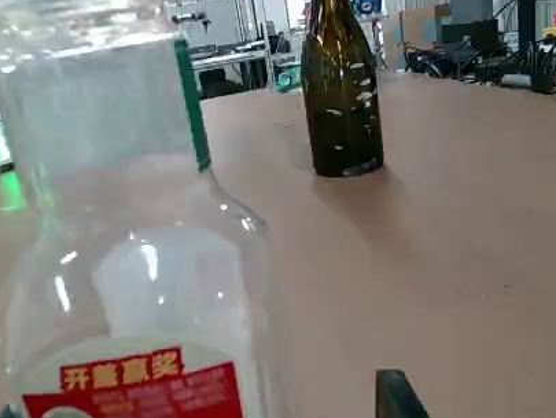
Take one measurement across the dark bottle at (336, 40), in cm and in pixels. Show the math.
Actual size ≈ 6.9 cm
Endpoints: (304, 45), (365, 37)
Size in the image = √((365 - 304)² + (45 - 37)²) = 62 px
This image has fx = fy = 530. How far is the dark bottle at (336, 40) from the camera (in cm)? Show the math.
Depth = focal length · actual size / size in the image = 530 · 6.9 / 62 = 59.0 cm
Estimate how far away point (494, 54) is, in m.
1.432
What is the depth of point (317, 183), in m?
0.608
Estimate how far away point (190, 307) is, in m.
0.103
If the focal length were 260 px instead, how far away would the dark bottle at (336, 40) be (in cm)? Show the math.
Depth = focal length · actual size / size in the image = 260 · 6.9 / 62 = 28.9 cm
